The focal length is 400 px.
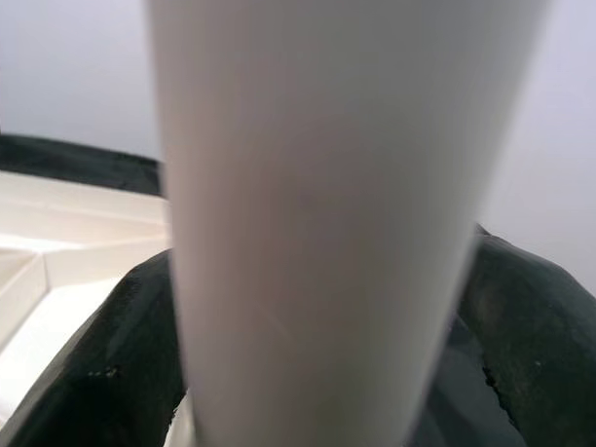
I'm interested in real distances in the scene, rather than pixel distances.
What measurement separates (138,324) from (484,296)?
0.209ft

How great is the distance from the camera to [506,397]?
69 mm

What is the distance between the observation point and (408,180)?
0.162 ft

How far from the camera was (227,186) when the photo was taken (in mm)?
51

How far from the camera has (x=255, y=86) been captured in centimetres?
4.5

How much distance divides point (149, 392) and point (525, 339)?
63 millimetres

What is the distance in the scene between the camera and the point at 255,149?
4.7cm

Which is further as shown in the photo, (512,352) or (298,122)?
(512,352)

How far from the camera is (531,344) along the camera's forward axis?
2.55 inches

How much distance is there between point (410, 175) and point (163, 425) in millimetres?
56

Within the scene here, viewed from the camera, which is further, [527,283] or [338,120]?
[527,283]

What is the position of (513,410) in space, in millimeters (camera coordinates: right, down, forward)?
(37, 32, 68)

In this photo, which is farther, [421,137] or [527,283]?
[527,283]

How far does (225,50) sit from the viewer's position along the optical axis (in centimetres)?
4.4

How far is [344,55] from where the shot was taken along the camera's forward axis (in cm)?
4.2

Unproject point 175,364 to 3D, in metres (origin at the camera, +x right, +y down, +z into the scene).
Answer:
(-0.021, 0.024, 0.068)

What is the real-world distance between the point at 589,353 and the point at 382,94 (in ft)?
0.16

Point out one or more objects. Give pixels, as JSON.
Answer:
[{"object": "leg", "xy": [326, 204]}]
